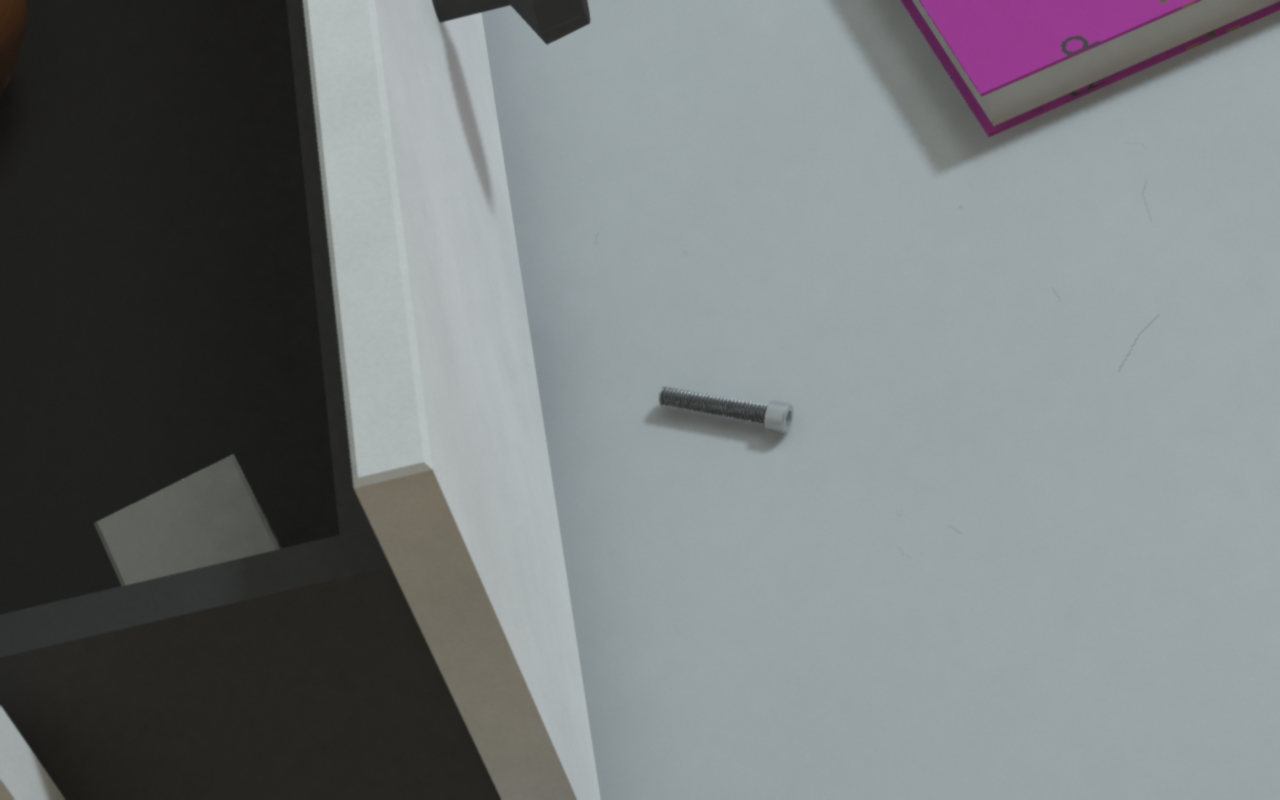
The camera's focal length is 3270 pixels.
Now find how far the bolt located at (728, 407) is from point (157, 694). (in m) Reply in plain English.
Between point (157, 694) and the bolt located at (728, 407), the distance is 0.169 m.
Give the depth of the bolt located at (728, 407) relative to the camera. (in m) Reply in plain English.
The depth of the bolt located at (728, 407) is 0.650 m.
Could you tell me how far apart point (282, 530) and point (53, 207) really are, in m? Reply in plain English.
The actual distance between point (282, 530) and point (53, 207) is close to 0.108 m.
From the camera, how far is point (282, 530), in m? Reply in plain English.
Point (282, 530) is at a depth of 0.640 m.
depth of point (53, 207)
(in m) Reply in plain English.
In this image, the depth of point (53, 207) is roughly 0.704 m.
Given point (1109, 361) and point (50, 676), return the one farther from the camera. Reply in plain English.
Comparing point (1109, 361) with point (50, 676), the object at greater depth is point (1109, 361).
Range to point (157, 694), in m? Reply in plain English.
The estimated depth of point (157, 694) from the camera is 0.518 m.
